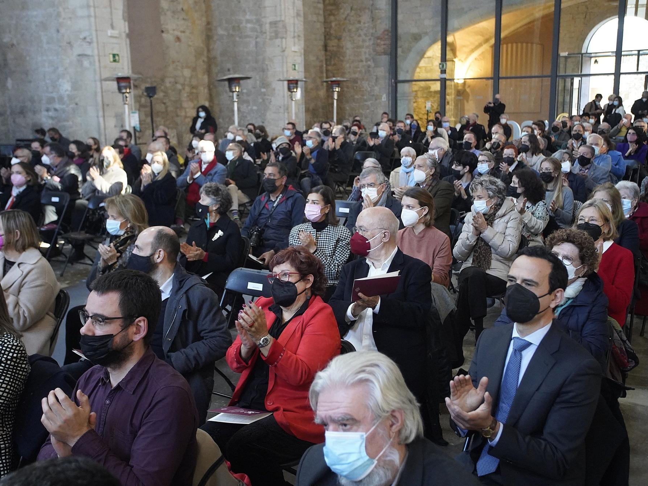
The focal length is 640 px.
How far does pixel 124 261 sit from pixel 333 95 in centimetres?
1746

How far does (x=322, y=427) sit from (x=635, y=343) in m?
3.28

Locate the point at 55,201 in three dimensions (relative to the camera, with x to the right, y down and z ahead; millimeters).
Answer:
(-2958, -456, 7055)

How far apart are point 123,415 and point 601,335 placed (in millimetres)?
2058

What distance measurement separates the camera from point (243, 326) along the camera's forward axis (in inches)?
99.8

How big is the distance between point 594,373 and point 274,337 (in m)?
1.31

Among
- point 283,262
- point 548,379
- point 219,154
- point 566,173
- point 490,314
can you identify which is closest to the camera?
point 548,379

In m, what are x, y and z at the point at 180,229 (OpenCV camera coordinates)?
(-1.62, -0.15, 7.17)

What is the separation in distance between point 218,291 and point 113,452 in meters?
2.71

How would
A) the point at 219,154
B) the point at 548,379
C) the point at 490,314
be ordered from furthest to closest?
the point at 219,154 > the point at 490,314 > the point at 548,379

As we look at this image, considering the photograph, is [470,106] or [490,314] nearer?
[490,314]

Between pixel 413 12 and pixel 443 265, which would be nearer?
pixel 443 265

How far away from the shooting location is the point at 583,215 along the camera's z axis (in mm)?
3821

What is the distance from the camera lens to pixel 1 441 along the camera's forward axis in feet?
7.60

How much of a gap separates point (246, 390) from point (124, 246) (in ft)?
6.21

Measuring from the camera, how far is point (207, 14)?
1743 centimetres

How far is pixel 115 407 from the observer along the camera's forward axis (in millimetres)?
2097

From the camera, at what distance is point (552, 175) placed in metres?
5.83

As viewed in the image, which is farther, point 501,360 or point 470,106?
point 470,106

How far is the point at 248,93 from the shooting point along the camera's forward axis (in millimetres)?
17269

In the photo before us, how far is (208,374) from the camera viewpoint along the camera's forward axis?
3105 mm

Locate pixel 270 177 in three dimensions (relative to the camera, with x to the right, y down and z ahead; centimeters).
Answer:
(-49, -59, 577)

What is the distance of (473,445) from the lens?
7.39 feet
